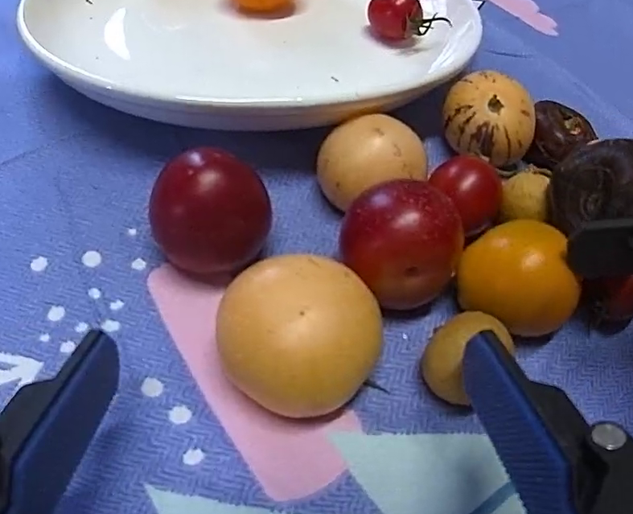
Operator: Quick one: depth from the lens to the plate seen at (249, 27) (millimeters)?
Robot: 252 mm.
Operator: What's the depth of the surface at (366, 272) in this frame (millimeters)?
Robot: The depth is 144 mm.
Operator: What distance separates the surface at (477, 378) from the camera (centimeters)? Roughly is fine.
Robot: The surface at (477, 378) sits about 11 cm away.
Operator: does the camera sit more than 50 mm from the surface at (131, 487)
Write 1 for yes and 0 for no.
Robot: 1
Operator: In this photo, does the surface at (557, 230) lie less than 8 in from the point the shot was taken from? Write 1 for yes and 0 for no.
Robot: 1
